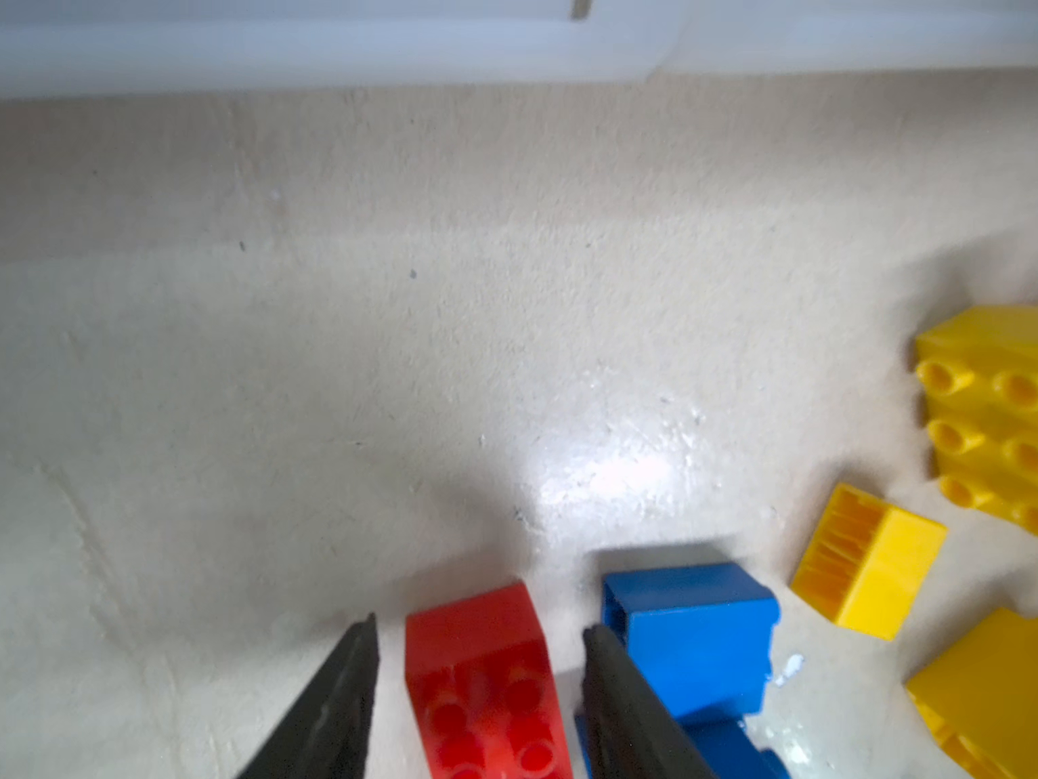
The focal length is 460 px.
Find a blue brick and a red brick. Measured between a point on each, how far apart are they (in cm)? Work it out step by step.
Blue brick: pixel (692, 635), depth ~ 11.1 cm
Red brick: pixel (482, 709), depth ~ 9.9 cm
Difference across the image ~ 5.2 cm
Depth difference = 11.1 - 9.9 = 1.2 cm
Total distance = sqrt(difference across the image**2 + depth difference**2) = sqrt(5.2**2 + 1.2**2) = 5.3 cm
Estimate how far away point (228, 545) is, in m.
0.11
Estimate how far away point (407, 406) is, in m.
0.11
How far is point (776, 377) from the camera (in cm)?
11.8
